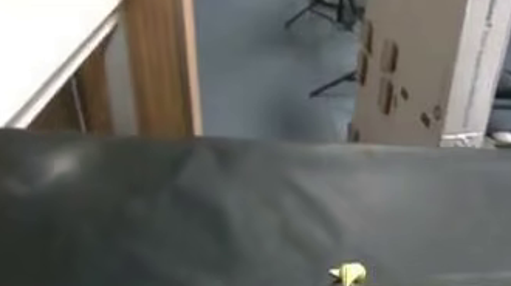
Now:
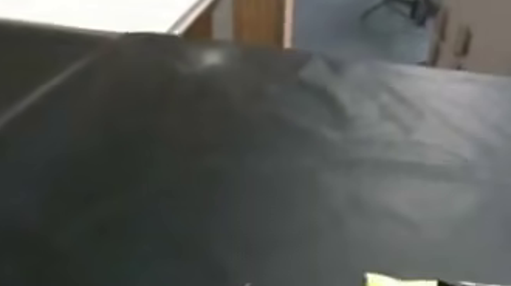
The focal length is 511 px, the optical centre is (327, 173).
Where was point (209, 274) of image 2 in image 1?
out of view
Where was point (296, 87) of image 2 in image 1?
[172, 199]
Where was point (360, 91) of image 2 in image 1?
[255, 196]
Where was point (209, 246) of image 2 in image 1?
out of view
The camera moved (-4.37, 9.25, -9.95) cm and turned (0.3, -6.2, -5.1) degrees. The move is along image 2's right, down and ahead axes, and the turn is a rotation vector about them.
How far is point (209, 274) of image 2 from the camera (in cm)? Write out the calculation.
Same point in image 1: out of view, so can't triangulate
Depth ≈ 27.7 cm
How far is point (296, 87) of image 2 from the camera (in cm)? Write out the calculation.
Same point in image 1: (172, 199)
Lens distortion: small
Without the rotation = (172, 199) rotated by (-0.3, 6.2, 5.1) degrees = (229, 190)
Disparity in y = 190 − 87 = 103 px
Pixels from centre = 190 − 173 = 17 px
Depth = (focal length × move down − pixels from centre × move ahead) / disparity = (511 × 9.25 − 17 × (-9.95)) / 103 = (4726.75 − (-169.15)) / 103 = 4895.9 / 103 = 47.5 cm
